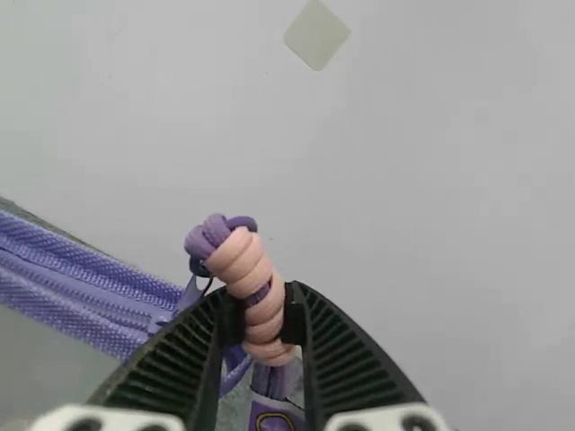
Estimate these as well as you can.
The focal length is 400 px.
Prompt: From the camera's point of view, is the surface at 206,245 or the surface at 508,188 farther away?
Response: The surface at 508,188.

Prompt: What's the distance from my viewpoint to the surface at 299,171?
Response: 487 mm.

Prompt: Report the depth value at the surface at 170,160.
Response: 471 mm.

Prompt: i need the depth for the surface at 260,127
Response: 470 mm.

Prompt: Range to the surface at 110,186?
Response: 474 mm.

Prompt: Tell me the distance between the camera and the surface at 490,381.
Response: 584 mm.

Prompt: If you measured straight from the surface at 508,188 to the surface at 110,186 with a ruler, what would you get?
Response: 486 mm.

